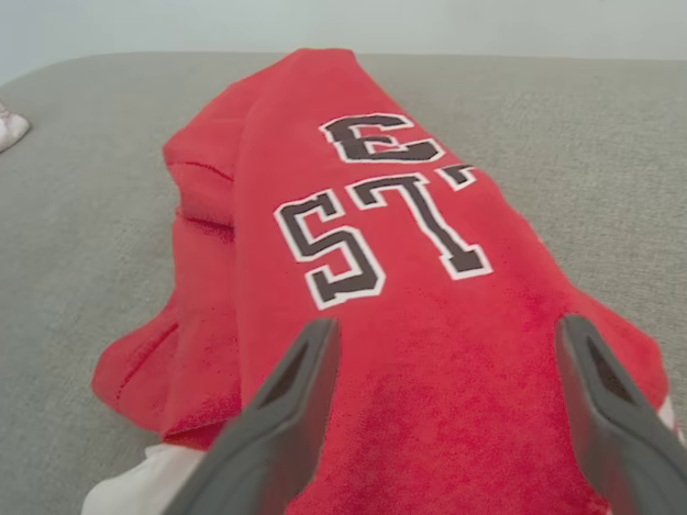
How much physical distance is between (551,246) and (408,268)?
86 mm

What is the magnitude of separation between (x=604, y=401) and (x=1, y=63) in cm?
110.1

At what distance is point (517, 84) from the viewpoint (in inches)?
13.81

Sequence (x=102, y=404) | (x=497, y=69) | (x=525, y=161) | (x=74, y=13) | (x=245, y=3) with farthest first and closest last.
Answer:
(x=74, y=13), (x=245, y=3), (x=497, y=69), (x=525, y=161), (x=102, y=404)

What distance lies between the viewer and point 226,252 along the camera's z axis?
0.24m

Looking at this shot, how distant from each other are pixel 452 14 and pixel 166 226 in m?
0.41

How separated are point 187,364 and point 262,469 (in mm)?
128

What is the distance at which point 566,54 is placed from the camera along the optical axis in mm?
533

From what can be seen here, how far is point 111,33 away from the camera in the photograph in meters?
0.83

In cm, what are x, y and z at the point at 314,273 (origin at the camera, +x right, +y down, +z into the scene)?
(-0.9, 0.6, 18.5)

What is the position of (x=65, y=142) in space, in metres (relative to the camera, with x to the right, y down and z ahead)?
(-0.189, -0.078, 0.434)

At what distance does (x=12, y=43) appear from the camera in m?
0.93

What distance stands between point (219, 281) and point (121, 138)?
0.23 metres

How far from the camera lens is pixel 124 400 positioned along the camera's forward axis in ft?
0.71

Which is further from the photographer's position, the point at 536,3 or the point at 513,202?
the point at 536,3

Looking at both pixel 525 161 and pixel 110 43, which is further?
pixel 110 43

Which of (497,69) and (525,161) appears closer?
(525,161)

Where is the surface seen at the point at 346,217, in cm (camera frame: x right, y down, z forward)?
(0.2, -1.4, 20.3)

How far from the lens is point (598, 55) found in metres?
0.52

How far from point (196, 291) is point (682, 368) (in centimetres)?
18.6

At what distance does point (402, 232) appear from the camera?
0.612 ft

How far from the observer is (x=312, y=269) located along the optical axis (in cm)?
18.7

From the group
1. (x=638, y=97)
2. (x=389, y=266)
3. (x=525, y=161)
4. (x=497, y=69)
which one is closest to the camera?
(x=389, y=266)
